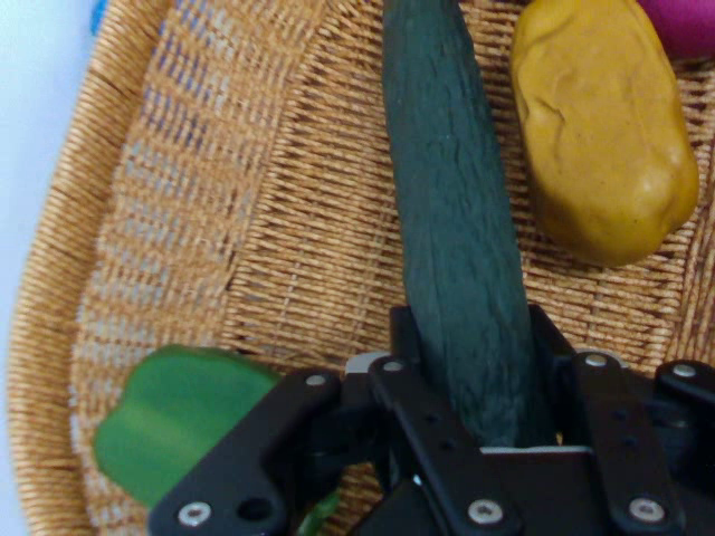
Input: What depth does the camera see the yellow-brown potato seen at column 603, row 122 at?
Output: The yellow-brown potato seen at column 603, row 122 sits about 204 millimetres away.
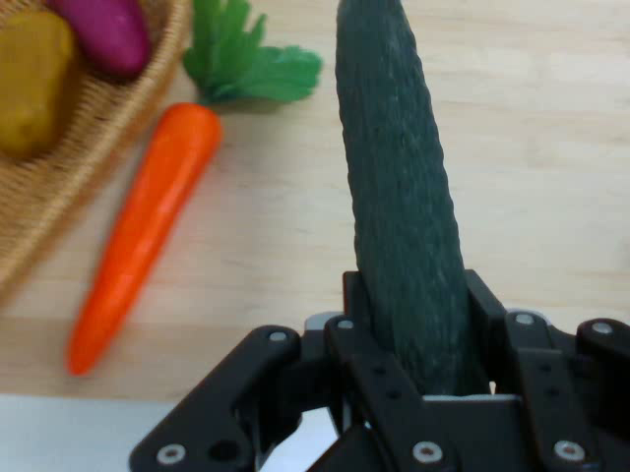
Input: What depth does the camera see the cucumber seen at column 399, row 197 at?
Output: The cucumber seen at column 399, row 197 sits about 173 millimetres away.
